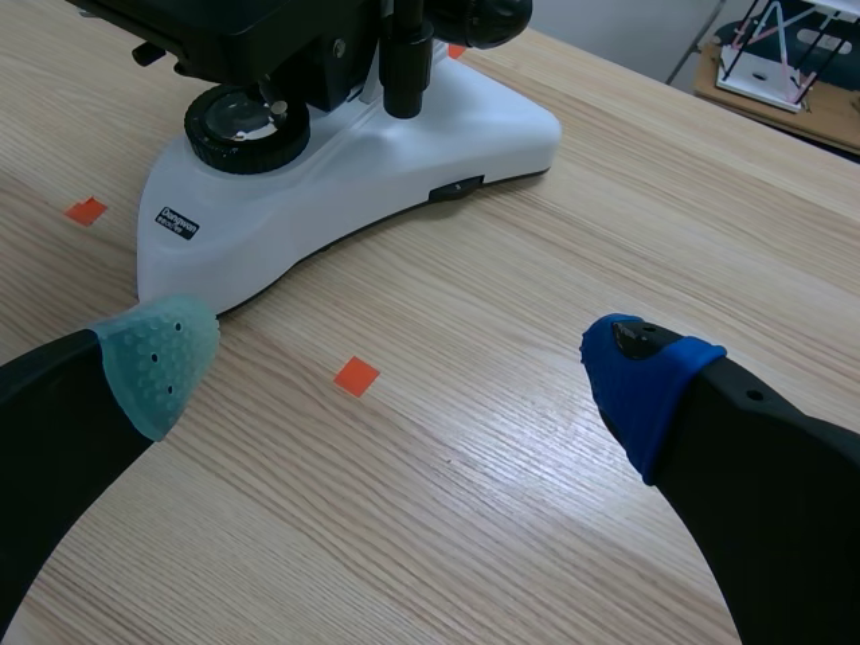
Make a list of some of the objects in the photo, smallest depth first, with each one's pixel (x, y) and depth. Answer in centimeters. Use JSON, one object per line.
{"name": "black and white microscope", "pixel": [323, 122], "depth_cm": 30.1}
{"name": "orange square sticker", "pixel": [356, 376], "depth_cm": 30.4}
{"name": "orange square sticker", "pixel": [85, 212], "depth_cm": 34.1}

